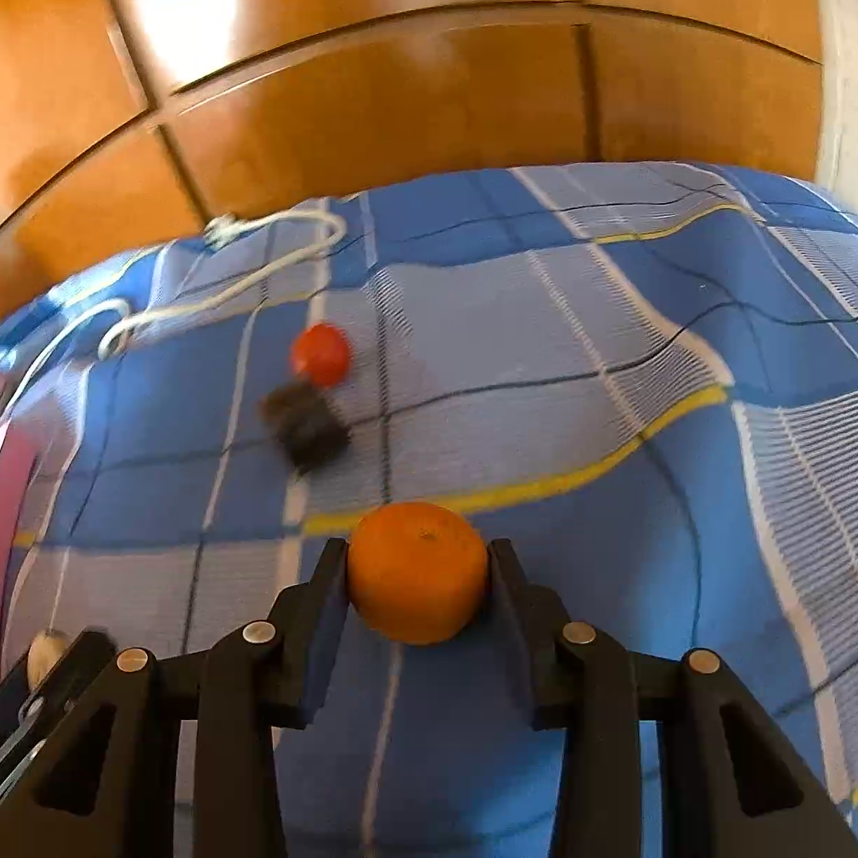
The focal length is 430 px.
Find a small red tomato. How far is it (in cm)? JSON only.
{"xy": [319, 354], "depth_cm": 18.5}
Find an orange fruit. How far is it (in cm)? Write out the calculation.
Location: (417, 557)
Endpoints: (347, 573), (487, 573)
Span in the image = 487 - 347 = 140 px
Actual span ≈ 3.4 cm
Depth = focal length · actual span / span in the image = 430 · 3.4 / 140 = 10.4 cm
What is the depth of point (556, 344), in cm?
18.5
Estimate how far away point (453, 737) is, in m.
0.096
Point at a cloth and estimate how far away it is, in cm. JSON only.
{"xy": [714, 405], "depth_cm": 12.3}
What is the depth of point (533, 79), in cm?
28.2
